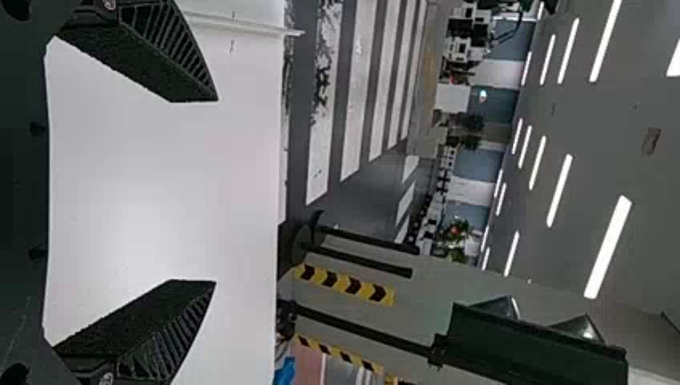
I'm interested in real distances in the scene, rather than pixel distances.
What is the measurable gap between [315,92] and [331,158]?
2.293 feet

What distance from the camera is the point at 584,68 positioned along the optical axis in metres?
5.803

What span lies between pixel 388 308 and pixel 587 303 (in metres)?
1.529

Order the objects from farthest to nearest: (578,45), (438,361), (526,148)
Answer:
1. (526,148)
2. (578,45)
3. (438,361)

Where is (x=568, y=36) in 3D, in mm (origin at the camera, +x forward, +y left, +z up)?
(7545, -5002, 3396)

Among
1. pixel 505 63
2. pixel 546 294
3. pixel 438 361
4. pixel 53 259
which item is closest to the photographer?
pixel 53 259

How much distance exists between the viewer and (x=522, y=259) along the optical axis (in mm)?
7311

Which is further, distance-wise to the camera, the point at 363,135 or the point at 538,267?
the point at 538,267

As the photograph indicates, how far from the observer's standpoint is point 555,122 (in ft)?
23.129

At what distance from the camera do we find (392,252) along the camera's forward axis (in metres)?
3.199

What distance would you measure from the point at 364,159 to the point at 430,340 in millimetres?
2174

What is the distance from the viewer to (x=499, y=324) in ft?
5.242

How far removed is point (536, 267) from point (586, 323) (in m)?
5.089

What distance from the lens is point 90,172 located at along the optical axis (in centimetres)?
33.5

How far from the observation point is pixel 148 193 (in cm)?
40.4

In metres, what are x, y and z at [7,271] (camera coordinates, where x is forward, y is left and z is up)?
(0.121, 0.116, -0.028)

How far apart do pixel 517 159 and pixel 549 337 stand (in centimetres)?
1050.5

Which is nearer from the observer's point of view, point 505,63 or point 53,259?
point 53,259

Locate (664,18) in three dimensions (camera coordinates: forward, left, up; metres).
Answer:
(3.537, -3.312, 1.763)

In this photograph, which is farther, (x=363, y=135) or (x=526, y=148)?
(x=526, y=148)

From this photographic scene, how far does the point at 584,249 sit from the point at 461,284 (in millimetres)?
2576

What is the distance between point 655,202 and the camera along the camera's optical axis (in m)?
2.965

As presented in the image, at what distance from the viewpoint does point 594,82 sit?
16.982ft
